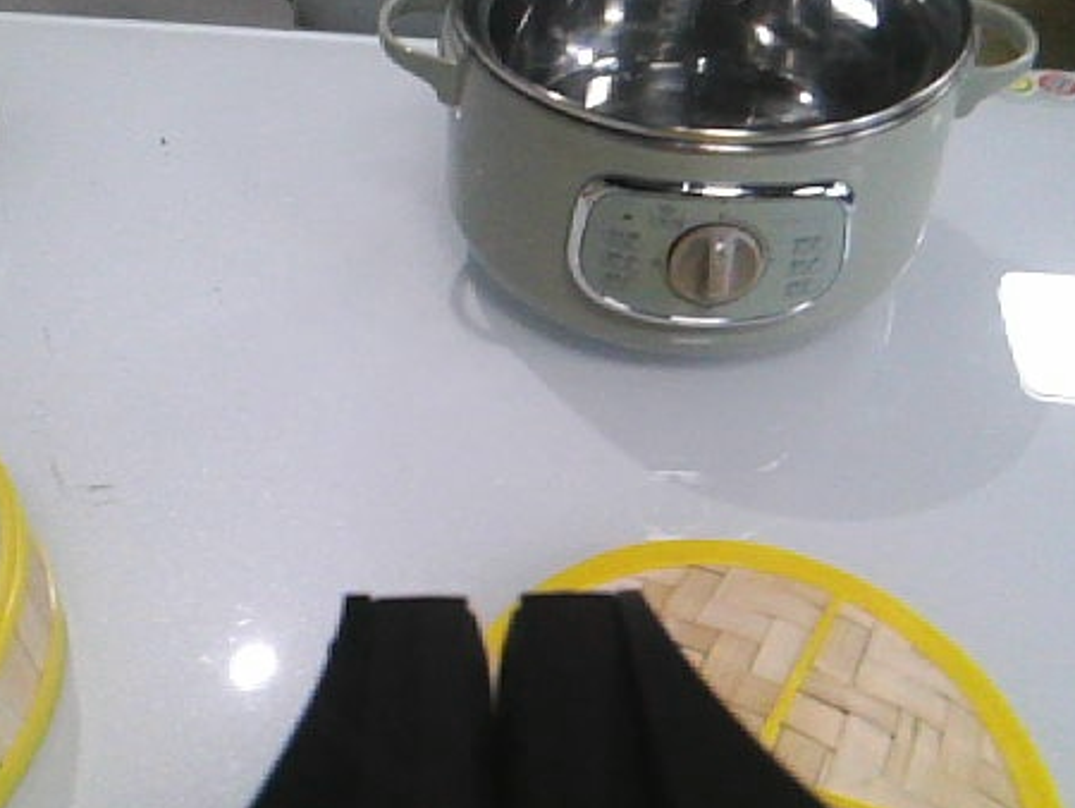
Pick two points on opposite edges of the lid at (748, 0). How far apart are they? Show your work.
Actual size ≈ 23.6 cm
Edges: (455, 0), (968, 0)
Size in pixels = 968 − 455 = 513 px
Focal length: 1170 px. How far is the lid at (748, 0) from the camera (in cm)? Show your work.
Depth = focal length × actual size ÷ size in pixels = 1170 × 23.6 ÷ 513 = 53.8 cm
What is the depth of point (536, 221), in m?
0.531
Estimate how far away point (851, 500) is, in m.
0.525
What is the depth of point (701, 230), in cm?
49.3
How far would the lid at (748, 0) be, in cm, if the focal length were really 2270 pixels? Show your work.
Depth = focal length × actual size ÷ size in pixels = 2270 × 23.6 ÷ 513 = 104.4 cm
